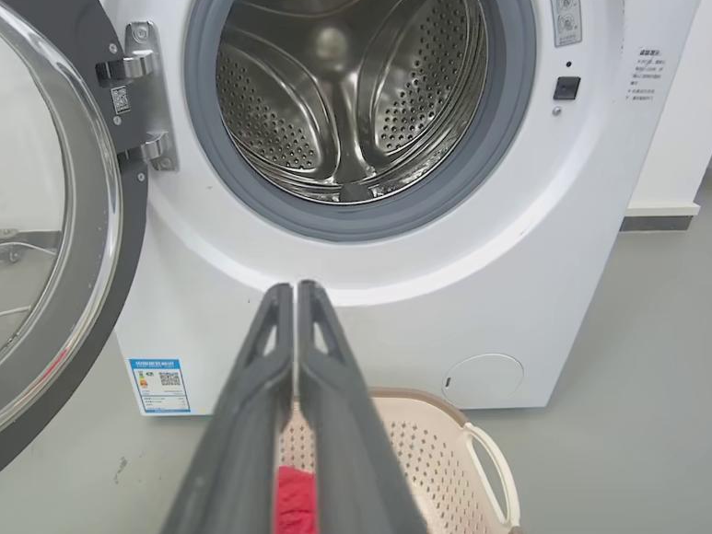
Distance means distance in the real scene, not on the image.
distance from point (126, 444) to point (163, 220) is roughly 0.38 metres
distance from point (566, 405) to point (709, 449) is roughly 0.20 metres
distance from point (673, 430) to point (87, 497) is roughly 0.86 metres
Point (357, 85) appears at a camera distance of 0.80 metres.
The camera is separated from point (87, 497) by 0.57 metres.
